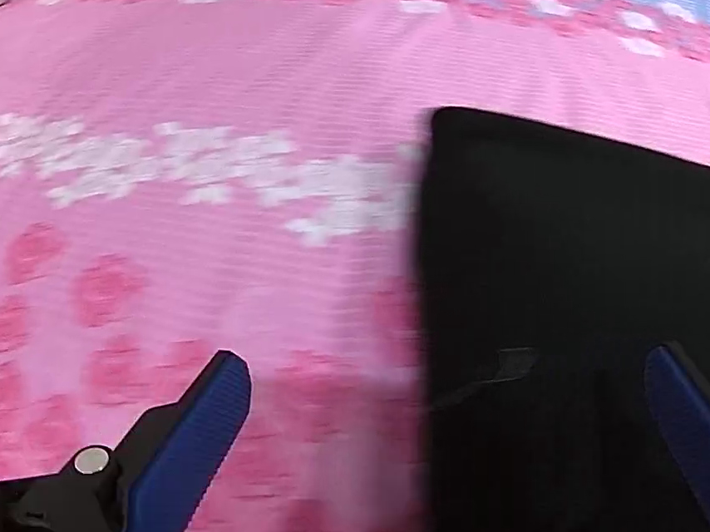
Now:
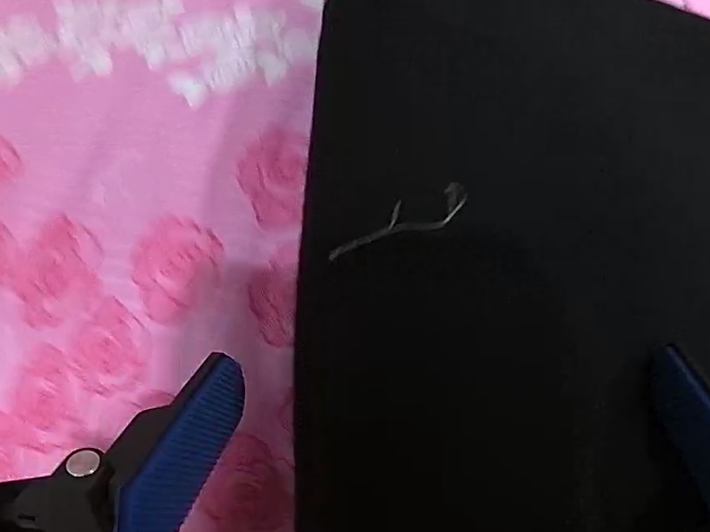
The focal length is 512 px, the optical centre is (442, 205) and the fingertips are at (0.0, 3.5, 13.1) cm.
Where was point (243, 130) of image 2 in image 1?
[363, 276]
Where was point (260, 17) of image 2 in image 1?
[366, 169]
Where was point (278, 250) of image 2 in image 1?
[409, 388]
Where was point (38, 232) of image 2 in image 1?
[173, 352]
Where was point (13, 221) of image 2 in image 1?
[144, 339]
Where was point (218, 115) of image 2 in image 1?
[338, 260]
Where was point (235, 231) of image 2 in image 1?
[369, 368]
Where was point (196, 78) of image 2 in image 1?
[312, 221]
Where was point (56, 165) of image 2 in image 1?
[181, 289]
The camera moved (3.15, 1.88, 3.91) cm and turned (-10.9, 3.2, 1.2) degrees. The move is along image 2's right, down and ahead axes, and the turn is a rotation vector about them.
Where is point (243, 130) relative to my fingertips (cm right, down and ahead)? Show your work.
In image 1: (363, 276)
Lens distortion: too large to triangulate
Estimated depth: about 19.0 cm
Right of the camera: about -7.9 cm
Down from the camera: about -2.9 cm
Offset = (right, down, depth) - fingertips = (-7.9, -2.9, 19.0) - (0.0, 3.5, 13.1) = (-7.9, -6.4, 5.9) cm
If I closed now, would that point be between the fingertips? no
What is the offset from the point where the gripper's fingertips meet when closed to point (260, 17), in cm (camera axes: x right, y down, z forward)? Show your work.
In image 1: (366, 169)
Lens distortion: too large to triangulate
Estimated depth: about 22.4 cm
Right of the camera: about -8.8 cm
Down from the camera: about -9.0 cm
Offset = (right, down, depth) - fingertips = (-8.8, -9.0, 22.4) - (0.0, 3.5, 13.1) = (-8.8, -12.5, 9.3) cm
If I closed now, would that point be between the fingertips? no
